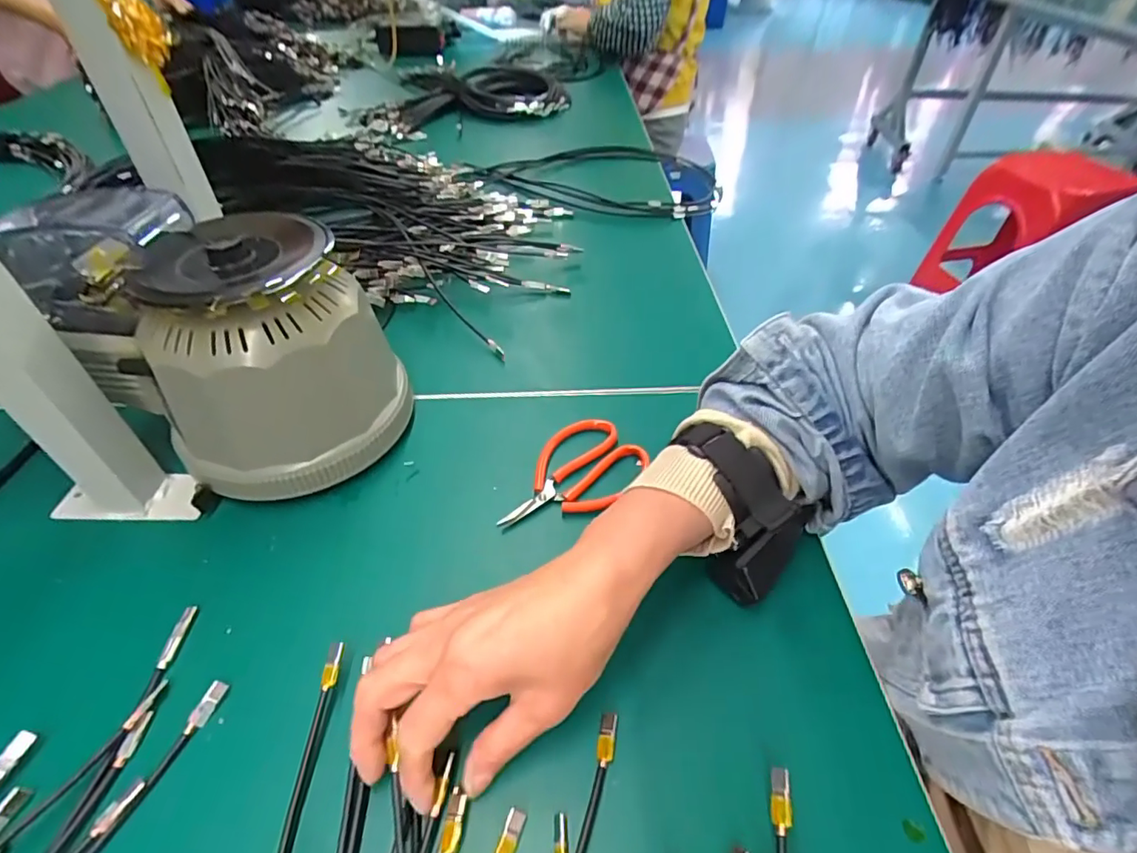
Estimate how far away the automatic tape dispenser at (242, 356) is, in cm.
37.1
